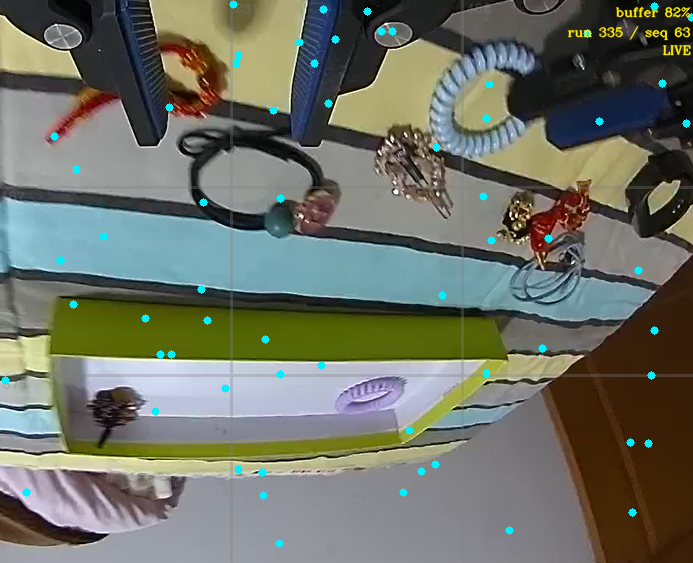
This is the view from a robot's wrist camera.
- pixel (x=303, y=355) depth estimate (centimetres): 25.1
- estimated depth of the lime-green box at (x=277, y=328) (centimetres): 25.6
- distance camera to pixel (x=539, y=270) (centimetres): 30.7
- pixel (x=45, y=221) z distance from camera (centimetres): 17.8
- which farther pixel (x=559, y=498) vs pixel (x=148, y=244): pixel (x=559, y=498)
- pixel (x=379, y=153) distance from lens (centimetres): 19.5
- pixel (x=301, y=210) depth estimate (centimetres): 20.1
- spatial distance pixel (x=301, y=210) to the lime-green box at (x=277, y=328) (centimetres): 7.9
